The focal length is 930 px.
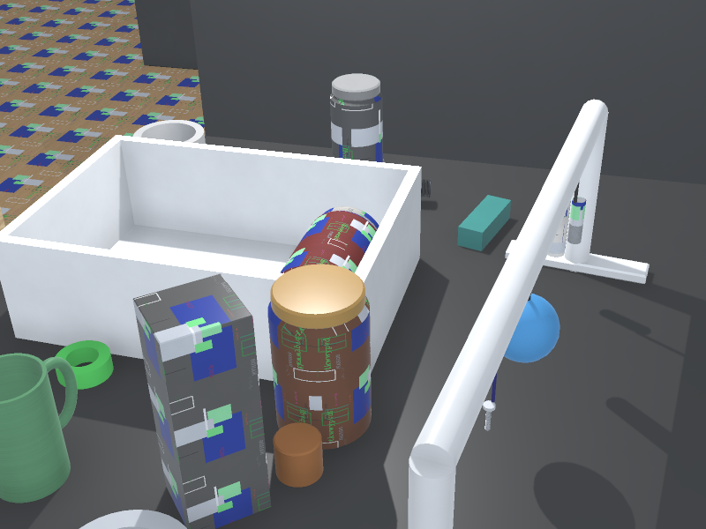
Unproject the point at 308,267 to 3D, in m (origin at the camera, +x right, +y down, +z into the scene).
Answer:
(-0.039, 0.003, 0.808)

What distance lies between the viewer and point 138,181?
1.140 metres

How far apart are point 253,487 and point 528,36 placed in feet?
2.906

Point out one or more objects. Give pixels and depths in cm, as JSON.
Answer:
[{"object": "cylinder", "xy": [298, 454], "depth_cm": 76.8}, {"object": "mug", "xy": [33, 427], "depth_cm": 74.8}, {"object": "box", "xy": [206, 400], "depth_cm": 68.3}, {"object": "jar", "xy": [321, 352], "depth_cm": 76.1}]

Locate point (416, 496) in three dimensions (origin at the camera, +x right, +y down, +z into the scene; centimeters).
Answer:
(3.7, 13.7, 54.4)

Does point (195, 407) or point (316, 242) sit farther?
point (316, 242)

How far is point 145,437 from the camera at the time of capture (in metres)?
0.845

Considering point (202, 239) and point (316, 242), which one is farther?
point (202, 239)

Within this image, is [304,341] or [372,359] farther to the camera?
[372,359]

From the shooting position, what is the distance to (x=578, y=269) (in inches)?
41.78

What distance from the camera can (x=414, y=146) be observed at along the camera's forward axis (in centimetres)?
152.4

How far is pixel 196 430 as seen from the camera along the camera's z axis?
0.692 meters

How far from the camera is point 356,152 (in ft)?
4.038

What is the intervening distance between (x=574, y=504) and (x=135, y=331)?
45.1 centimetres

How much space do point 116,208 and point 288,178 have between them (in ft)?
0.723

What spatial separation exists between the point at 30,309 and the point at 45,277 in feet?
0.171

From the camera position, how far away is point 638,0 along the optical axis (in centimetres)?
131.1

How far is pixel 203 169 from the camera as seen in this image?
43.48 inches
